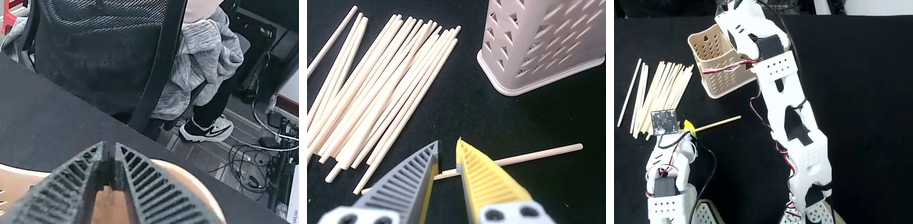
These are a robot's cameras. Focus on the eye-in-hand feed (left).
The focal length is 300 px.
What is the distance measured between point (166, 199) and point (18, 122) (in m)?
0.337

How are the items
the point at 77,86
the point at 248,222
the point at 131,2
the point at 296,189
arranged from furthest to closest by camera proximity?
the point at 296,189, the point at 77,86, the point at 131,2, the point at 248,222

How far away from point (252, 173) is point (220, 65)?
0.930 m

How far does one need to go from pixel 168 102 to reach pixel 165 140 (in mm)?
651

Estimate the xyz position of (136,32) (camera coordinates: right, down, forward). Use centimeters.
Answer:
(-2.6, -16.3, 60.8)

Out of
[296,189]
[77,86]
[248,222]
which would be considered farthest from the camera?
[296,189]

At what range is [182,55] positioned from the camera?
25.79 inches

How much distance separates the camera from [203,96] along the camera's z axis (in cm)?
90.9

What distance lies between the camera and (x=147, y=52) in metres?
0.646

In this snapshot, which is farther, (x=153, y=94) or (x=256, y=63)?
(x=256, y=63)

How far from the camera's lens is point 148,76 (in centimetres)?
70.7

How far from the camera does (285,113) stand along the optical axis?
71.95 inches

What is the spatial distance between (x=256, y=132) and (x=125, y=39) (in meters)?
1.239

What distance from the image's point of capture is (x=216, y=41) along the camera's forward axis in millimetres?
602

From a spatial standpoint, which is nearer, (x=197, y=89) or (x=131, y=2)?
(x=131, y=2)

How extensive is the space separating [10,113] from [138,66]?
34.5 cm

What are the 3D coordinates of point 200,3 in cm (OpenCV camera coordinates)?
(9.6, -20.7, 57.3)

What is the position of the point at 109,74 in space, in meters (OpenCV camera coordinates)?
(-0.096, -0.089, 0.714)

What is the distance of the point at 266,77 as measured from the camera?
5.601ft

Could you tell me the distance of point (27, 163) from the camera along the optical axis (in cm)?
34.9

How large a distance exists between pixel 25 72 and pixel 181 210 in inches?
16.16

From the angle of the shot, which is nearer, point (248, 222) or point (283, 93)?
point (248, 222)

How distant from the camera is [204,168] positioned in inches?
55.73
